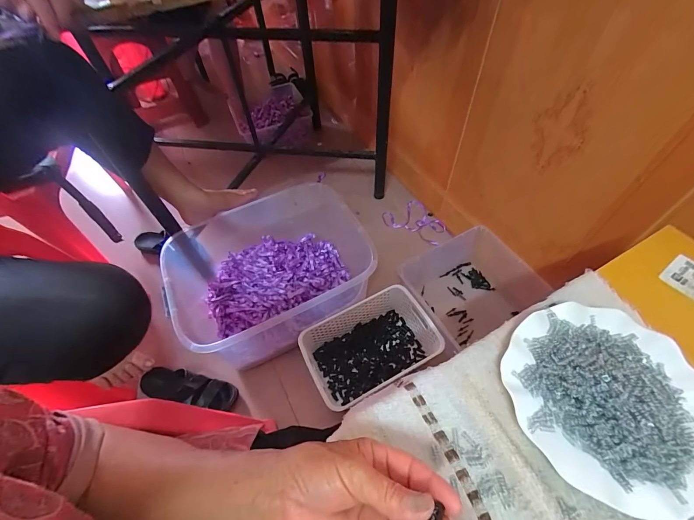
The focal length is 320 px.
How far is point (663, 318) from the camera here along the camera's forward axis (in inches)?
14.84

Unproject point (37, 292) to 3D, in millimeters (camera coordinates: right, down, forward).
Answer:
(-376, 40, 390)

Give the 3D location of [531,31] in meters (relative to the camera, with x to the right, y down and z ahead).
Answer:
(0.363, -0.452, 0.632)

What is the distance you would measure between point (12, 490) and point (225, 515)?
0.134 meters

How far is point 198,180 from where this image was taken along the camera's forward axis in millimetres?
1265

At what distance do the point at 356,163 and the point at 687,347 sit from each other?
942mm

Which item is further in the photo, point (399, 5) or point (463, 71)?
point (463, 71)

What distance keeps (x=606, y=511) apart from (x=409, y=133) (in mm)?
1022

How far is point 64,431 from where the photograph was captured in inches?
10.65

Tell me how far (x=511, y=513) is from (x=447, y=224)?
85.7 centimetres

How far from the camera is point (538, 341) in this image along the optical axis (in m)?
0.342

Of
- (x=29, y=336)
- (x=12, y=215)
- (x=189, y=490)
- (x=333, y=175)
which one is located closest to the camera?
(x=189, y=490)

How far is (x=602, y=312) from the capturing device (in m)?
0.353

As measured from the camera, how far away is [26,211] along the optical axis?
77.6 centimetres

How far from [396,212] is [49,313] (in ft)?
3.356

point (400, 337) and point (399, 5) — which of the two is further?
point (400, 337)

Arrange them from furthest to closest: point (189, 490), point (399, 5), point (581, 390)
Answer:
point (399, 5) > point (581, 390) > point (189, 490)

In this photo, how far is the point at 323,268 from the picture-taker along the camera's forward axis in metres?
0.931

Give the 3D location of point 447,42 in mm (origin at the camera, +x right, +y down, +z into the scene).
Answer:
(255, -552, 810)

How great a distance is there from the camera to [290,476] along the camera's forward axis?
23.8 cm

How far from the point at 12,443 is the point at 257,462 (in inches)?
6.43

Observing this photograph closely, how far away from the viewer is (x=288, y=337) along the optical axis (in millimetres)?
820

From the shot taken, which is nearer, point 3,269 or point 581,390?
point 581,390
